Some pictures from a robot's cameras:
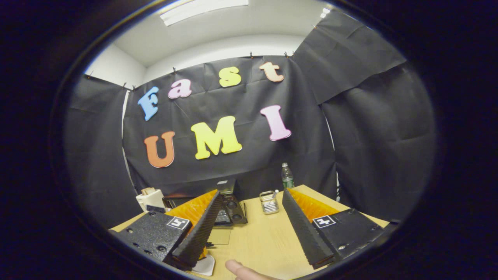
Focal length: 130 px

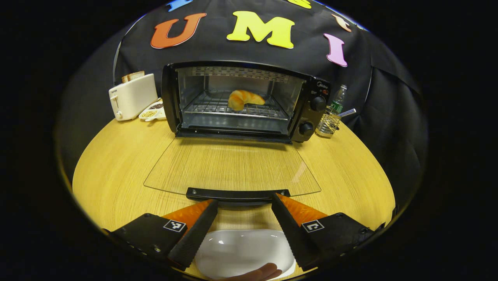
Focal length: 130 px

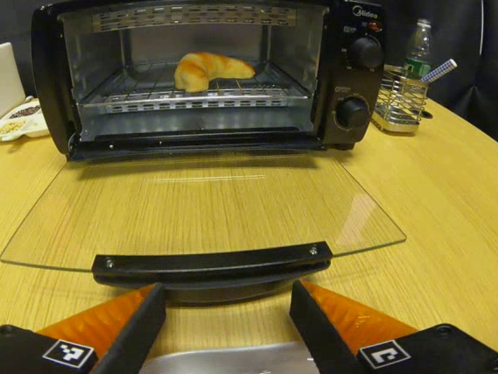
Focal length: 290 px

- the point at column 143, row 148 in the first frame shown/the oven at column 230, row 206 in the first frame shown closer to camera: The oven at column 230, row 206 in the first frame shown.
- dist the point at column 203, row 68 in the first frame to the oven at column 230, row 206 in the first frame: 128 centimetres.
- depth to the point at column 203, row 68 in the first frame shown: 95 centimetres.
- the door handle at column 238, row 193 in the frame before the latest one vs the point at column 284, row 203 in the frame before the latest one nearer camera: The point at column 284, row 203 in the frame before the latest one.
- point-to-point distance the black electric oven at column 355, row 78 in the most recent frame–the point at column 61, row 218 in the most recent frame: 30 centimetres.
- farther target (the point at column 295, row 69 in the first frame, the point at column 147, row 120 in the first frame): The point at column 295, row 69 in the first frame.
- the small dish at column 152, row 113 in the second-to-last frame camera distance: 32 centimetres.
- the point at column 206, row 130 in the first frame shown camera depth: 90 centimetres.
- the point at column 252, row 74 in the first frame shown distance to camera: 98 centimetres.
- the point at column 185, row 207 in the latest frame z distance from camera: 23 centimetres.
